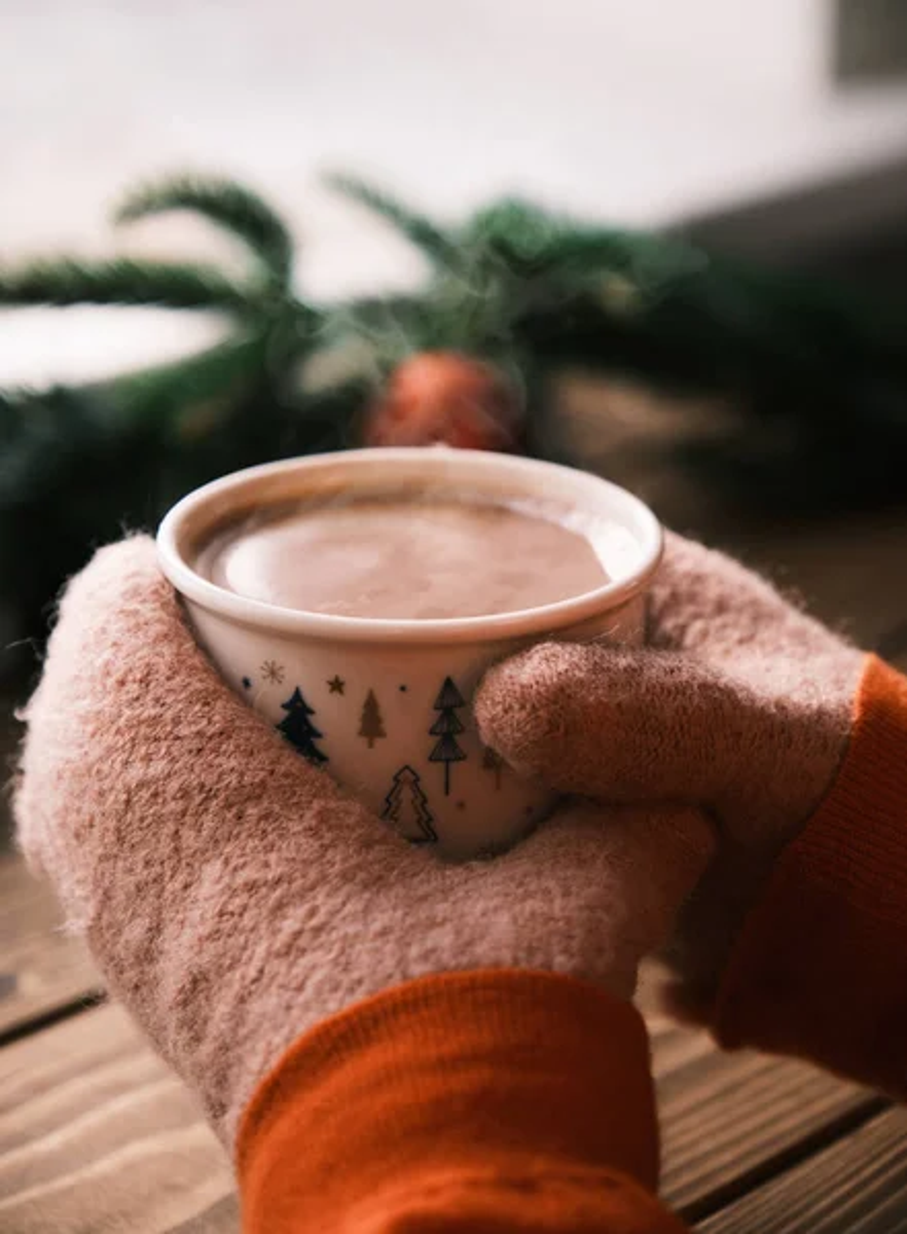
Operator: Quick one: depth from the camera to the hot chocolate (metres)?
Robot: 0.425
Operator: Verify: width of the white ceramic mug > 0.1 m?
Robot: No.
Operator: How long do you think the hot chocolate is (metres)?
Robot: 0.085
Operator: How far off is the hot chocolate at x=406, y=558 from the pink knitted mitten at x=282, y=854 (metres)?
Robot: 0.078
